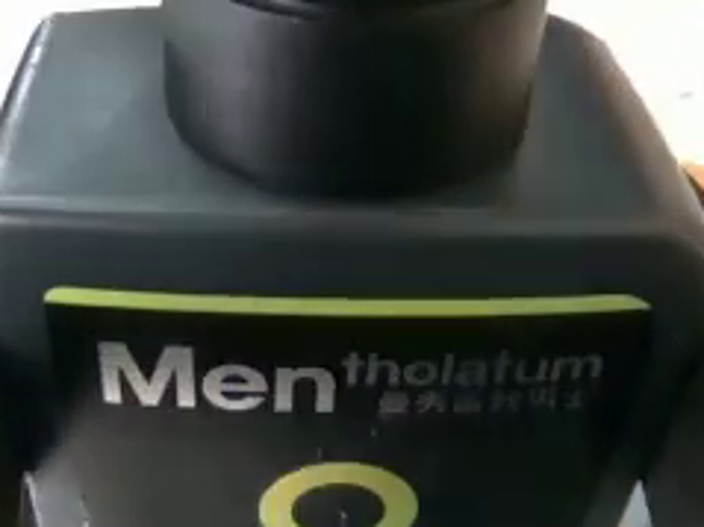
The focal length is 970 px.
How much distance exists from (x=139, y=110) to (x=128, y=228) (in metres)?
0.017

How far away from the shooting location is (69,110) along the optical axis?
0.298 ft

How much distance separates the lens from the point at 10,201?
0.263 ft

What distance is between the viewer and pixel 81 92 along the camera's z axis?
0.094 metres

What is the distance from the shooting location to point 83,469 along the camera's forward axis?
97 mm

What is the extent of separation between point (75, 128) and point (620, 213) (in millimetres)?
50

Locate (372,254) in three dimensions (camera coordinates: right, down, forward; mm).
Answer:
(2, -1, 82)

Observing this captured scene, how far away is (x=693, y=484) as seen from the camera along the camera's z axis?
3.84 inches

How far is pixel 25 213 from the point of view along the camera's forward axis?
0.261 feet

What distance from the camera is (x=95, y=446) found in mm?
95

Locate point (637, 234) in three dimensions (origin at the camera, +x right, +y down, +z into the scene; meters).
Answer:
(0.024, -0.003, 0.085)

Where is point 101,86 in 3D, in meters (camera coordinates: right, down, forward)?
(-0.025, -0.018, 0.094)

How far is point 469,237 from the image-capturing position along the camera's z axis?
8.3 cm

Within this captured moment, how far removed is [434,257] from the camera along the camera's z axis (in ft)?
0.272
